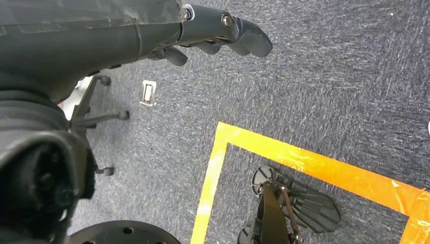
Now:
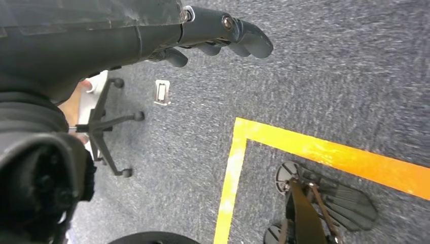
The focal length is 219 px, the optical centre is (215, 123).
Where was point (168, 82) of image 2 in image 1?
[154, 83]
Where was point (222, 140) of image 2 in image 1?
[204, 143]
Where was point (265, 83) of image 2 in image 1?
[247, 90]
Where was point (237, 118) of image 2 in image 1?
[219, 122]
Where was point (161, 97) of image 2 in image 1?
[147, 98]
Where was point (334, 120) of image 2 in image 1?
[307, 129]
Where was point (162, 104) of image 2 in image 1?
[148, 105]
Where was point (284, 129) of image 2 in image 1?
[262, 135]
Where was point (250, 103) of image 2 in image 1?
[232, 109]
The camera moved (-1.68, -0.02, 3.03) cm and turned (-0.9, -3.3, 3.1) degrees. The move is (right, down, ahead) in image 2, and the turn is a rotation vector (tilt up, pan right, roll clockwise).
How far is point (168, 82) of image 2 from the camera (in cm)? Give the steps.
In image 1: (154, 83)
Lens distortion: small
Without the rotation = (154, 83) rotated by (0.9, 3.3, -3.1) degrees = (165, 83)
Shift in x = 165 - 168 = -3 px, too small to triangulate
Depth ≈ 110.4 cm
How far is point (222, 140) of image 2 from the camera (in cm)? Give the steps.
In image 1: (204, 143)
Lens distortion: small
Without the rotation = (204, 143) rotated by (0.9, 3.3, -3.1) degrees = (218, 140)
Shift in x = 218 - 222 = -4 px, too small to triangulate
Depth ≈ 85.1 cm
